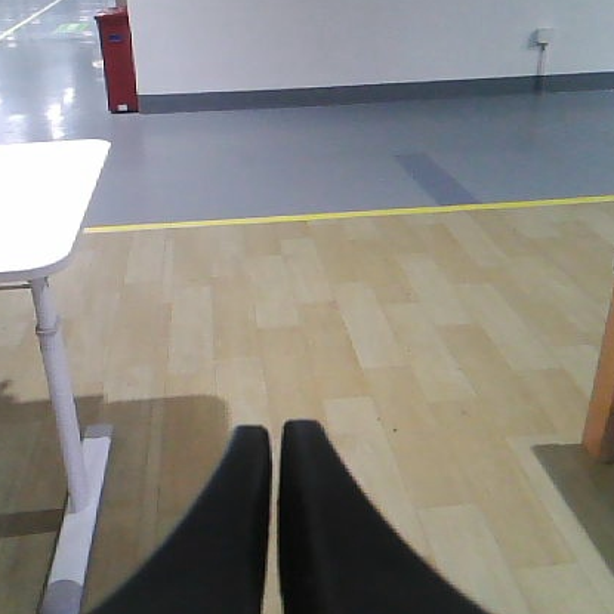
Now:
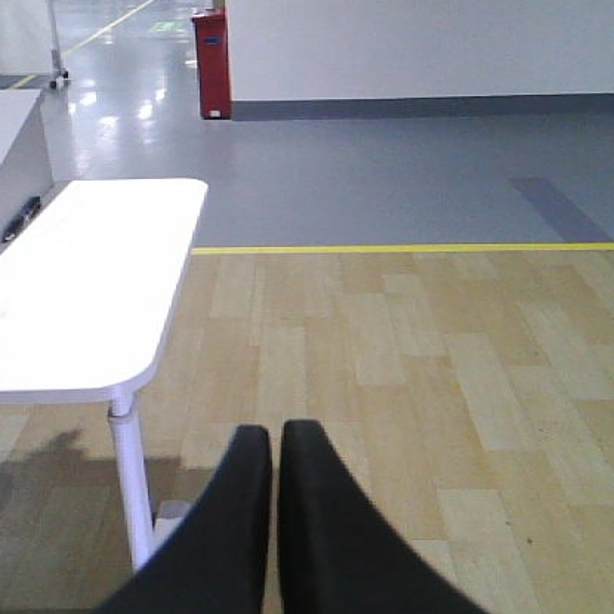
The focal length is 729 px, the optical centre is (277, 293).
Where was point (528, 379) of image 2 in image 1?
[401, 314]
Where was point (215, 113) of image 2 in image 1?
[122, 107]
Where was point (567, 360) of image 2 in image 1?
[434, 297]
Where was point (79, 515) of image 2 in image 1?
[14, 443]
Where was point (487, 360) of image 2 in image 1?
[368, 302]
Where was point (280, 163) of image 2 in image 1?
[186, 150]
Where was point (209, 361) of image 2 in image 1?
[125, 318]
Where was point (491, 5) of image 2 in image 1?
[373, 0]
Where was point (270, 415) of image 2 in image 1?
[181, 356]
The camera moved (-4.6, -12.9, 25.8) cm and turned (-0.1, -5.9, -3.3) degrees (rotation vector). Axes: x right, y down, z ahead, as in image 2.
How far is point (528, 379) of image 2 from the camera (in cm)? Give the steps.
Match in image 1: (401, 314)
Lens distortion: small
Without the rotation = (401, 314) rotated by (0.1, 5.9, 3.3) degrees = (478, 323)
Parallax in y = 323 − 379 = -56 px
Pixels from centre = 323 − 293 = 30 px
Depth = (focal length × move down − pixels from centre × move ahead) / parallax = (729 × (-12.9) − 30 × 25.8) / (-56) = (-9404.1 − 774) / (-56) = -10178.1 / (-56) = 181.8 cm
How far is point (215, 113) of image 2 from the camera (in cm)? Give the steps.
Match in image 1: (122, 107)
Lens distortion: small
Without the rotation = (122, 107) rotated by (0.1, 5.9, 3.3) degrees = (210, 102)
Parallax in y = 102 − 113 = -11 px
Pixels from centre = 102 − 293 = -191 px
Depth = (focal length × move down − pixels from centre × move ahead) / parallax = (729 × (-12.9) − (-191) × 25.8) / (-11) = (-9404.1 − (-4927.8)) / (-11) = -4476.3 / (-11) = 406.9 cm
